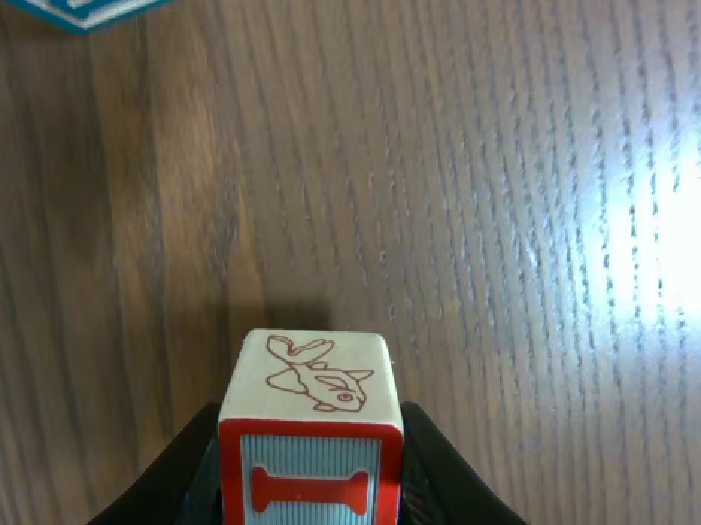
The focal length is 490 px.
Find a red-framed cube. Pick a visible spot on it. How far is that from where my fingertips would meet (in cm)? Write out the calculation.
Where the fingertips would meet: at (302, 429), depth ≈ 9.5 cm
Red-framed cube: at (310, 418), depth ≈ 7.5 cm
Forward = object depth - fingertip depth = 7.5 - 9.5 = -2.0 cm
Right of the fingertips ≈ 0.2 cm
Down from the fingertips ≈ -0.9 cm
Distance = √(forward² + right² + down²) = √((-2.0)² + 0.2² + (-0.9)²) = 2.2 cm
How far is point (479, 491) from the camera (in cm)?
6.1
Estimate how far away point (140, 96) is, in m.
0.12
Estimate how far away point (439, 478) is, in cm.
6.5
